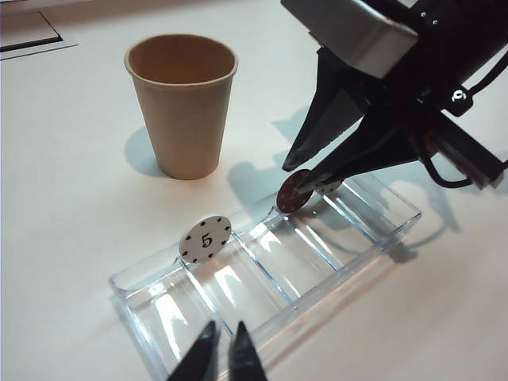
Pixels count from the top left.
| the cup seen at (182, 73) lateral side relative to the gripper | Left. |
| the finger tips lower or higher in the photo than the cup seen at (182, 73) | Lower. |
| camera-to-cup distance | 28 centimeters. |
